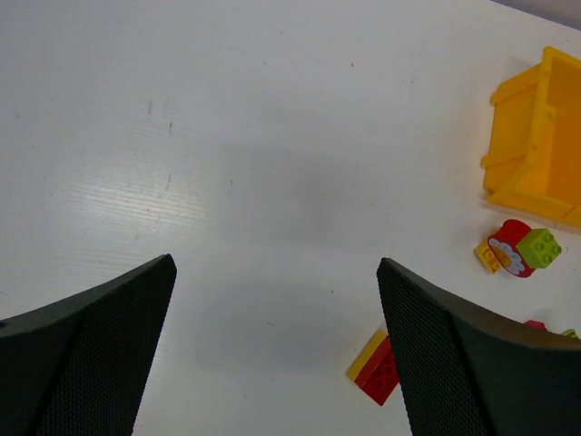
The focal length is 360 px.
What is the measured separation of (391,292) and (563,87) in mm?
491

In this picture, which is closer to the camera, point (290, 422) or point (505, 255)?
point (290, 422)

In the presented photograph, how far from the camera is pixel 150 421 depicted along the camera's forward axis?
0.350m

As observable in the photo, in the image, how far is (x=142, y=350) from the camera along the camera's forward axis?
0.118 m

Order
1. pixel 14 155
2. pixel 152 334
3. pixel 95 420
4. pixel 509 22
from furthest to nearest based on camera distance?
pixel 509 22, pixel 14 155, pixel 152 334, pixel 95 420

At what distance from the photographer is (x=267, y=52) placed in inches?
15.97

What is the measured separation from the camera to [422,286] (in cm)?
11.0

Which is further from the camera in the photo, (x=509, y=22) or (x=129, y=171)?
(x=509, y=22)

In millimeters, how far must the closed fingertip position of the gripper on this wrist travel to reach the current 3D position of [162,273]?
45

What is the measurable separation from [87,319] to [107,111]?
338 mm

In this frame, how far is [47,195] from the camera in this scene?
0.344 meters

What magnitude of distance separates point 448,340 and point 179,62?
391mm

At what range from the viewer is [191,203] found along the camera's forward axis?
374 millimetres

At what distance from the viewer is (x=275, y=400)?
378mm

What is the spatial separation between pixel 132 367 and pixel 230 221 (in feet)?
0.900

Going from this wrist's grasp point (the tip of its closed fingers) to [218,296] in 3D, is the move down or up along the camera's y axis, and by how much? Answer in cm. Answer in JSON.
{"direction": "down", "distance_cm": 6.2}

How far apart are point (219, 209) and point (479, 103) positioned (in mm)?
367

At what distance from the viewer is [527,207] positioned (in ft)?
1.433

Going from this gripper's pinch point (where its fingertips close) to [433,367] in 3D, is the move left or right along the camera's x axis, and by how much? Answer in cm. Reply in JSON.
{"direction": "right", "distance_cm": 4.4}

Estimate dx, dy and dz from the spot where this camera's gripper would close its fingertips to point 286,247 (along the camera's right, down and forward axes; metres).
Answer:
(0.003, 0.012, 0.244)

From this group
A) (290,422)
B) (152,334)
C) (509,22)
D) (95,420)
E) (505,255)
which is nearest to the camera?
(95,420)

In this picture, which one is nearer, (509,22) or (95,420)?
(95,420)

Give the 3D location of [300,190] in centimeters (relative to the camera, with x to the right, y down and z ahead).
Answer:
(1.3, -3.4, 40.2)

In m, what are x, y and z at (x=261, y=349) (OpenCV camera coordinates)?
(-0.029, 0.138, 0.379)

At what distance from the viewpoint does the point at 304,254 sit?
397 millimetres

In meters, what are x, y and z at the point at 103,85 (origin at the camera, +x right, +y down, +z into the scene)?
(-0.192, -0.139, 0.363)

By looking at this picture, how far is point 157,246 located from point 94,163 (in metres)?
0.104
